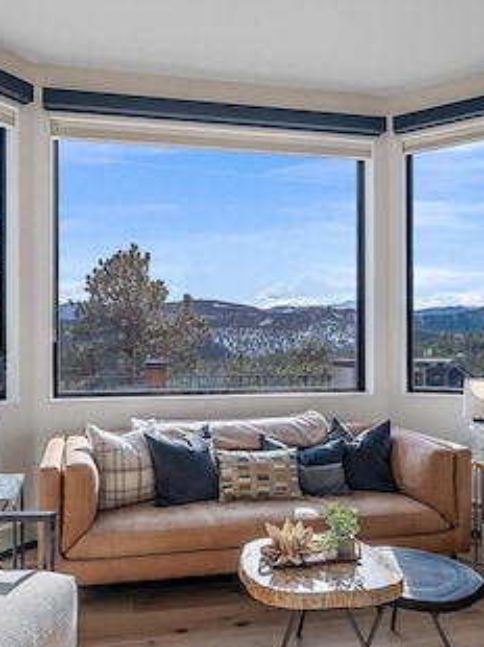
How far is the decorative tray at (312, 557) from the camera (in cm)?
227.1
